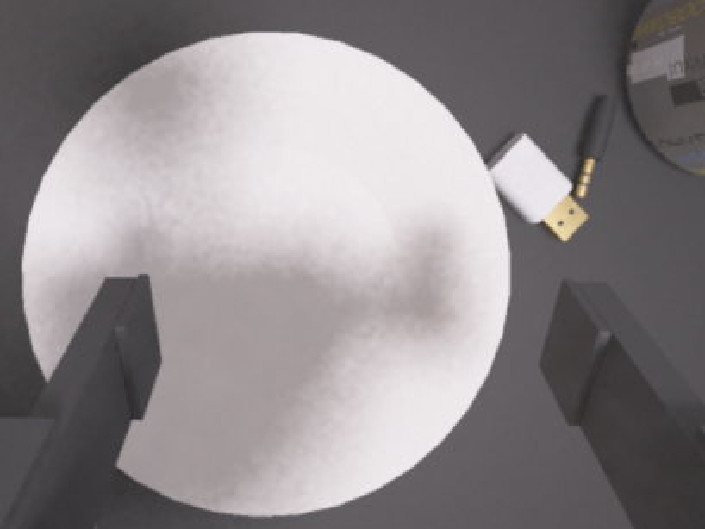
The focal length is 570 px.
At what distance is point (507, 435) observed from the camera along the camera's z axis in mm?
210

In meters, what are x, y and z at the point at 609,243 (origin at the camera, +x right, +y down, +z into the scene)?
(0.090, -0.008, 0.209)

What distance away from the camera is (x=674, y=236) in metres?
0.214

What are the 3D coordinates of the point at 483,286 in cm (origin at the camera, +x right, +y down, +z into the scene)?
(4.1, 0.7, 18.6)

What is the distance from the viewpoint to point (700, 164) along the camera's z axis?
0.196 meters

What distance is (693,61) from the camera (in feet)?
0.560

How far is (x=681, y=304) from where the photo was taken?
217 millimetres

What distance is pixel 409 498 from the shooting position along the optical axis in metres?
0.206

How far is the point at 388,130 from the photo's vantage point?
0.582 feet

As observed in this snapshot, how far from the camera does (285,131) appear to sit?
0.177 meters

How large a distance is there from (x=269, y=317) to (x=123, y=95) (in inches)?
3.23

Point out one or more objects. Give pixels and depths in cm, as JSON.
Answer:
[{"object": "plate", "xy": [278, 267], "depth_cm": 18.4}, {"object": "plug", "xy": [535, 186], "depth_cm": 19.2}]
